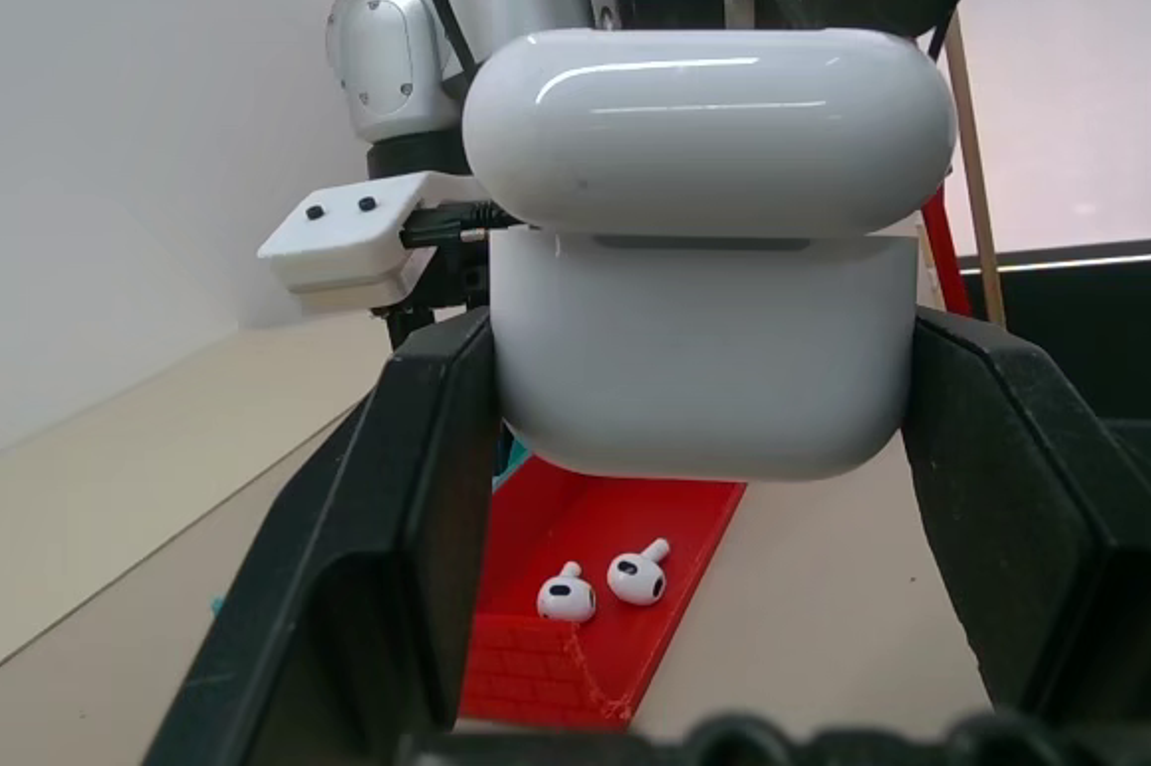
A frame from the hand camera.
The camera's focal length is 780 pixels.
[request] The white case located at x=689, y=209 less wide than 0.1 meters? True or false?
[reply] true
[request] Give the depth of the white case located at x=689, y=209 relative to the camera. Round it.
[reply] approx. 8 centimeters
